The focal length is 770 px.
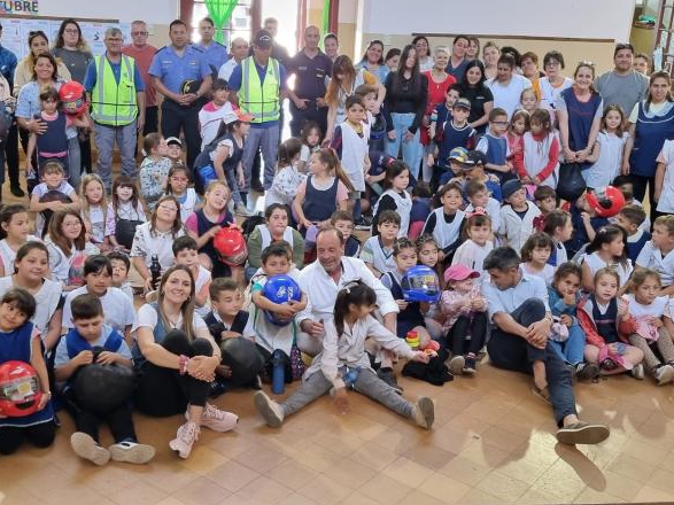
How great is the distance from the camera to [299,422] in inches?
156

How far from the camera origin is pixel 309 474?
3506mm

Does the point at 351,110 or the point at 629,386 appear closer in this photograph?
the point at 629,386

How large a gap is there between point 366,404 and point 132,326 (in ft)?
4.42

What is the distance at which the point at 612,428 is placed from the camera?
4.11 meters

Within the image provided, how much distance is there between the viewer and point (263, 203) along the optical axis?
7.76 m

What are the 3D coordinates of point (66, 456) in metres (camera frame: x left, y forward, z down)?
(1.24, 3.52, 0.93)

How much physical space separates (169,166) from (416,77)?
8.63 ft

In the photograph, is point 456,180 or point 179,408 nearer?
point 179,408

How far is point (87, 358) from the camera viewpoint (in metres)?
3.67

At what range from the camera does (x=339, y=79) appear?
7.50m

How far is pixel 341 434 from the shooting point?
12.7ft

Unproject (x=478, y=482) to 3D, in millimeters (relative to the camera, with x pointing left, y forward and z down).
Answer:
(-641, 3527, 1046)

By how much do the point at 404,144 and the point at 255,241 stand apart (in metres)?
2.84

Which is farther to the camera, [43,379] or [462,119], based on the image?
[462,119]

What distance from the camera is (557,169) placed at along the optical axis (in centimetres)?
666

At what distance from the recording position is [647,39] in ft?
43.0

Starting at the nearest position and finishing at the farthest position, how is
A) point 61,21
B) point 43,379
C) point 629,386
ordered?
point 43,379, point 629,386, point 61,21

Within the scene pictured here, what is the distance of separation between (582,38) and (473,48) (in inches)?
112

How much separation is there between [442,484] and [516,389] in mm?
1155

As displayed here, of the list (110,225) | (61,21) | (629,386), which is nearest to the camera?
(629,386)

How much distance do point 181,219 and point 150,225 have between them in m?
0.32

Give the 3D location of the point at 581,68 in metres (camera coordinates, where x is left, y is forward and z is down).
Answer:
(-2.09, 6.65, -1.58)
